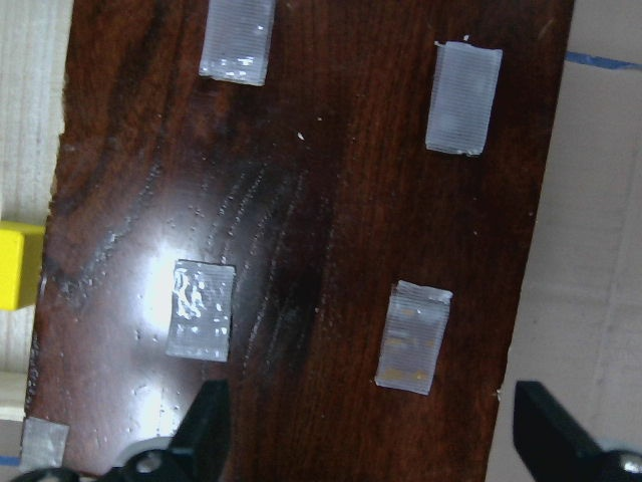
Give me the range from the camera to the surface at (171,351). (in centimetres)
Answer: around 24.6 centimetres
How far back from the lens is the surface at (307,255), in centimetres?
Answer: around 24.8 centimetres
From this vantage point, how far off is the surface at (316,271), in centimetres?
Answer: around 24.9 centimetres
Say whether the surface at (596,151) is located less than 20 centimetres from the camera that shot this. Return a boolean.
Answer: false
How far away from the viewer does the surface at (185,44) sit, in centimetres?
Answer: around 23.5 centimetres
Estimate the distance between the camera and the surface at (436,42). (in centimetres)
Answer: around 24.4 centimetres
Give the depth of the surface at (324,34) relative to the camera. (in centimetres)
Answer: around 23.9 centimetres
